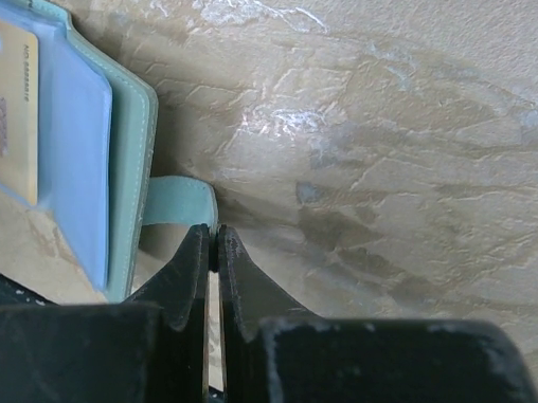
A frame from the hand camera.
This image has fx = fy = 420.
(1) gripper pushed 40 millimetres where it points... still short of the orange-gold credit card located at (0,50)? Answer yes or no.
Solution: yes
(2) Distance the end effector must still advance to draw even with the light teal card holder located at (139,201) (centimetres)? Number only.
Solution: 0.8
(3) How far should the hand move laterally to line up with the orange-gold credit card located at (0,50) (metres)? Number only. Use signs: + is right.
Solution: -0.094
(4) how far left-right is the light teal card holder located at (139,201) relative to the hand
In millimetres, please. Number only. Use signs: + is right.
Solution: -27
